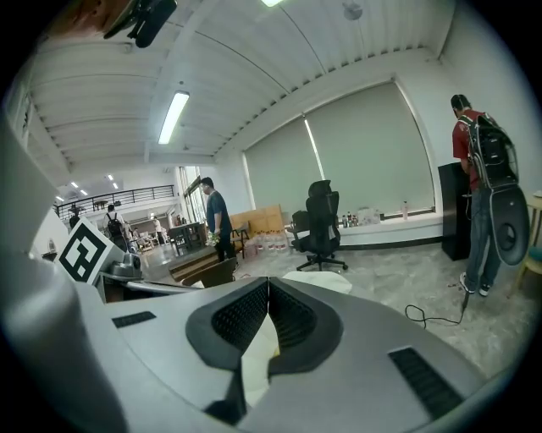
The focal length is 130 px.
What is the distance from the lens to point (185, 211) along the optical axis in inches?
190.56

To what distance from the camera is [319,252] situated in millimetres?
1394

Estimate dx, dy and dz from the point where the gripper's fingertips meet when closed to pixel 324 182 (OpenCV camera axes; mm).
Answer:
(607, -393, 1193)

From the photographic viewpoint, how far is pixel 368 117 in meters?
1.416

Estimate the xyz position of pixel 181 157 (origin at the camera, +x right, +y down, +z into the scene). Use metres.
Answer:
(-2.318, -1.479, 2.831)

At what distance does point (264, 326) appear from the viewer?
622mm

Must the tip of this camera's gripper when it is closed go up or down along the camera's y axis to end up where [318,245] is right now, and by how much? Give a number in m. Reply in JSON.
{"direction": "down", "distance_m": 0.310}

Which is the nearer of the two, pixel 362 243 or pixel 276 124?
pixel 362 243

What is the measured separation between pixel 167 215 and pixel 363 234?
303.06 inches

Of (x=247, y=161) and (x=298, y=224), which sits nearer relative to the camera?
(x=298, y=224)

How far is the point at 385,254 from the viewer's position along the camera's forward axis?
1.377 meters

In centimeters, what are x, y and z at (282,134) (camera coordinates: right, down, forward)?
(27.4, -165.5, 242.7)

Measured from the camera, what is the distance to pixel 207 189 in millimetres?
1878

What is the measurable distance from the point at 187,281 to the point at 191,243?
3.436m

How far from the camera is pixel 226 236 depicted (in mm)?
2014

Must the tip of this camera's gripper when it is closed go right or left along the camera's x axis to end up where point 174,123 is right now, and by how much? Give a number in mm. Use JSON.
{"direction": "left", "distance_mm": 1408}

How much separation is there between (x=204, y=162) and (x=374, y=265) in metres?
4.458

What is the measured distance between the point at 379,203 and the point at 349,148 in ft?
3.298

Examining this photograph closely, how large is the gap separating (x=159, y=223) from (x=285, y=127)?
6.892 meters

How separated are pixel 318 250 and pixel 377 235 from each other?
3.533 feet

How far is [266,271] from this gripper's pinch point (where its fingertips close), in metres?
2.101

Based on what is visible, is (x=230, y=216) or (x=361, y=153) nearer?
(x=361, y=153)

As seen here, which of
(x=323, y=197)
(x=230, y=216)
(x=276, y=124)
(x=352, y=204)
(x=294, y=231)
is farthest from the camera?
(x=230, y=216)

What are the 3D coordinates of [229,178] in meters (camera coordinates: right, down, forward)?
(-1.102, -0.994, 3.415)

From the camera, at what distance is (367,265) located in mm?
1348

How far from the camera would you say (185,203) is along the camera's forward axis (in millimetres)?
4911

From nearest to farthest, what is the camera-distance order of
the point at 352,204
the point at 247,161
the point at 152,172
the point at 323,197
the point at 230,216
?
1. the point at 323,197
2. the point at 352,204
3. the point at 247,161
4. the point at 230,216
5. the point at 152,172
